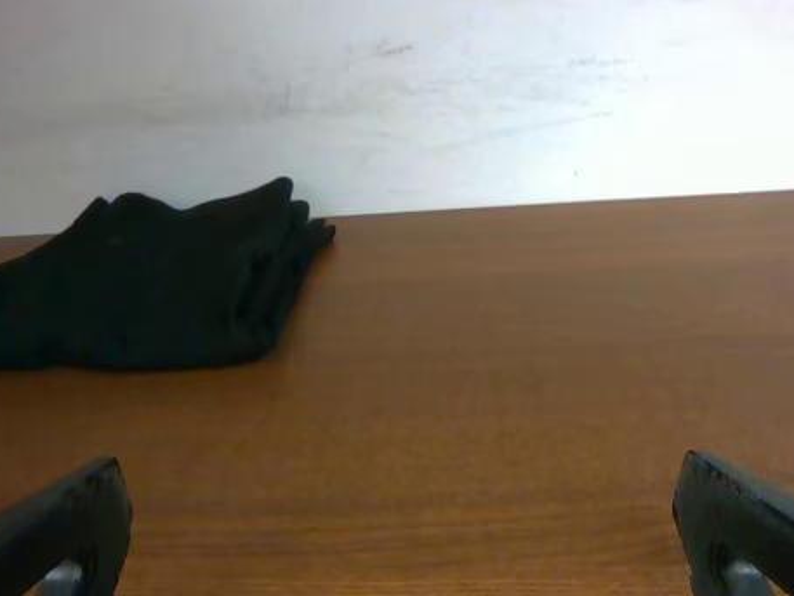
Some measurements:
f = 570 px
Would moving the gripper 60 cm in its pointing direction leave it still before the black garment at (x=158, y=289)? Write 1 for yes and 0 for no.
0
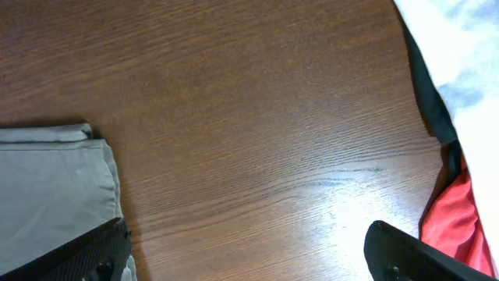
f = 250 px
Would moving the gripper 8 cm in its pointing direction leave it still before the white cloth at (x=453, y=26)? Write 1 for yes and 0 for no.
1
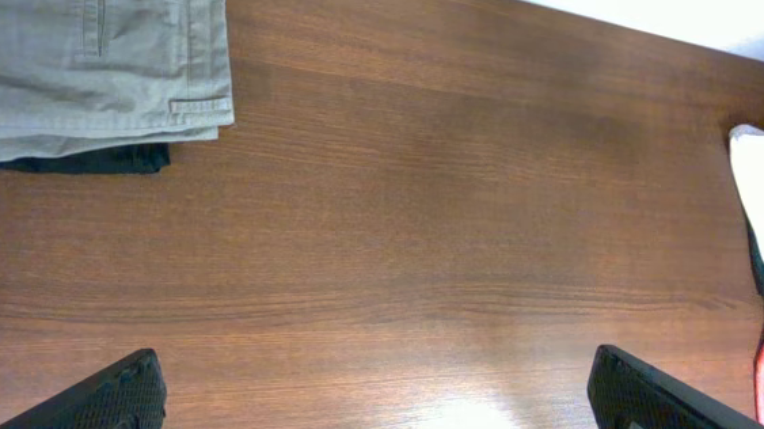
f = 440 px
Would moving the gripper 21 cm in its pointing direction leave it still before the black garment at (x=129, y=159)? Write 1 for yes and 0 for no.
1
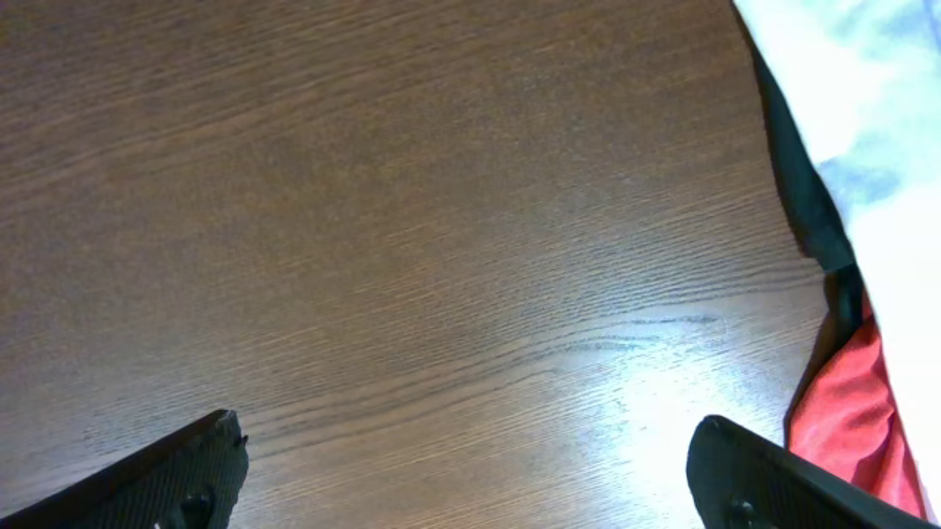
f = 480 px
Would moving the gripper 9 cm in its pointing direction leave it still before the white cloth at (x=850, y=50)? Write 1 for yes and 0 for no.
1
